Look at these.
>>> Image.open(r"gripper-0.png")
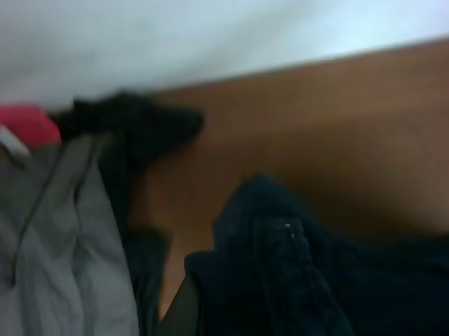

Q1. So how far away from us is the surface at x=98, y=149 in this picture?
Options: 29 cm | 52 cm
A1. 52 cm

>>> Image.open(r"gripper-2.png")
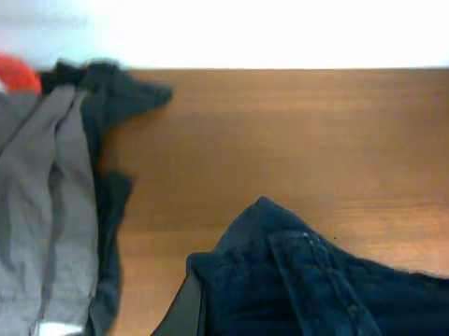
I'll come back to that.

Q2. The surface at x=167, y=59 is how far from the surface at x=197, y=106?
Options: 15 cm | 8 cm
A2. 15 cm

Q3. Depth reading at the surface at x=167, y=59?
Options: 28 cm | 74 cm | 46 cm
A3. 74 cm

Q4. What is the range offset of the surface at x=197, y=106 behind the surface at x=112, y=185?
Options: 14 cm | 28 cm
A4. 14 cm

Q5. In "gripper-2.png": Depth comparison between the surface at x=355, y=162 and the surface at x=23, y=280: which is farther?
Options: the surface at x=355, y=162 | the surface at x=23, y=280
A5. the surface at x=355, y=162

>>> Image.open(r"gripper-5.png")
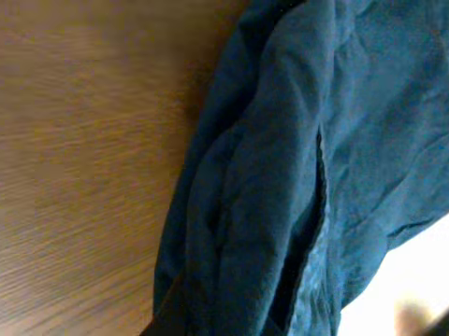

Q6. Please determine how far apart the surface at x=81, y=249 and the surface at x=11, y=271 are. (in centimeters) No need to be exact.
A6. 3 cm

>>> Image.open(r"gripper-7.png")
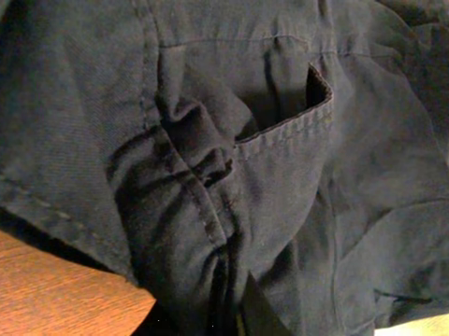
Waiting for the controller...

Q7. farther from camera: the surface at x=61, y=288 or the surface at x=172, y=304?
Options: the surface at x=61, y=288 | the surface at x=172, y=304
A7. the surface at x=61, y=288

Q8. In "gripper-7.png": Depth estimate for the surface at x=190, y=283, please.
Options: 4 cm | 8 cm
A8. 8 cm

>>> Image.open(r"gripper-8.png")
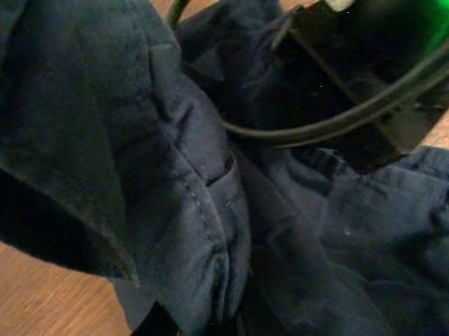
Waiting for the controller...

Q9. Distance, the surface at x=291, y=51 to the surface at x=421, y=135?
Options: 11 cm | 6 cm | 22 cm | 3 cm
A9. 6 cm

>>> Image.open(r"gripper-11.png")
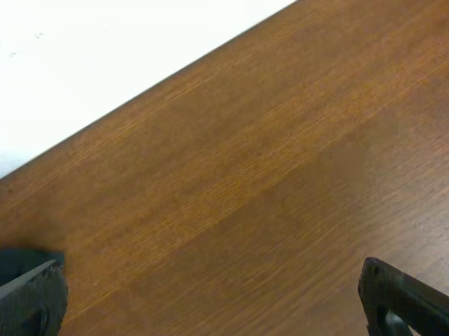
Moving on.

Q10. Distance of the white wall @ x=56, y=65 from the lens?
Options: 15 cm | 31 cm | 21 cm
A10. 21 cm

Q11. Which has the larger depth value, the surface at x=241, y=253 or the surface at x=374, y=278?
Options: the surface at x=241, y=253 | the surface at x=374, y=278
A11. the surface at x=241, y=253

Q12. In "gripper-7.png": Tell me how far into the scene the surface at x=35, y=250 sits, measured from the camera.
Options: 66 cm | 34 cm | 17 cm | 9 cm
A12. 17 cm

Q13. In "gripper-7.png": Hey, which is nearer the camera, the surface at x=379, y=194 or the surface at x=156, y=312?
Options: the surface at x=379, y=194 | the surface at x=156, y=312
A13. the surface at x=156, y=312

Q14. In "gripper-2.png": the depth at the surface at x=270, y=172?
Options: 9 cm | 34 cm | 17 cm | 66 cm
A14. 66 cm

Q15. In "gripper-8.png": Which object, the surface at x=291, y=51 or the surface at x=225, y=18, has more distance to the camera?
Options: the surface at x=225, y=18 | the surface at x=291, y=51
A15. the surface at x=225, y=18

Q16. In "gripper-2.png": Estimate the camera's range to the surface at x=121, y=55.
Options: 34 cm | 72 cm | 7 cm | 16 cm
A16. 72 cm

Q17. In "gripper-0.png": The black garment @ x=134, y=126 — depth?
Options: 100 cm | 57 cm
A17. 57 cm

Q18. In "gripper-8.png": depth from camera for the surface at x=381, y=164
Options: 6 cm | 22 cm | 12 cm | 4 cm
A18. 12 cm

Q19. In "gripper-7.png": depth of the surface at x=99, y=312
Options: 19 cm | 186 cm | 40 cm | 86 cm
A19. 19 cm

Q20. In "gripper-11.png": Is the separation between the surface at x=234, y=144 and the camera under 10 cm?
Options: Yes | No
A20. No

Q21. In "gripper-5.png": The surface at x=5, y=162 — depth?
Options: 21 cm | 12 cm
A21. 12 cm

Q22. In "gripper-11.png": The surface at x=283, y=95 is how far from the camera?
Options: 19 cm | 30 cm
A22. 30 cm

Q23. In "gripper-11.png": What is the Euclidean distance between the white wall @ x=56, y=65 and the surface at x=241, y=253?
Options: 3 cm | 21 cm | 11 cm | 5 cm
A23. 21 cm

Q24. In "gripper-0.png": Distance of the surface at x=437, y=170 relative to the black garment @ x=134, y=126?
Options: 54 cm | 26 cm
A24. 54 cm

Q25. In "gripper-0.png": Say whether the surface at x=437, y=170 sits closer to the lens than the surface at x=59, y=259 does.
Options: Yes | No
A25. No

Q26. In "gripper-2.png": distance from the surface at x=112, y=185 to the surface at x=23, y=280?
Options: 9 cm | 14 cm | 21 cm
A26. 21 cm

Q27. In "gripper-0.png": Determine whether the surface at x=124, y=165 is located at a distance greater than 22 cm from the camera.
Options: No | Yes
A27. Yes

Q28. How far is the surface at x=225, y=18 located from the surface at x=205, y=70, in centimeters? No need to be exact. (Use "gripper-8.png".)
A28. 5 cm

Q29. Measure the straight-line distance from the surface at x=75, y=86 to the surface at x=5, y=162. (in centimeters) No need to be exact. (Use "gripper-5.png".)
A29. 4 cm

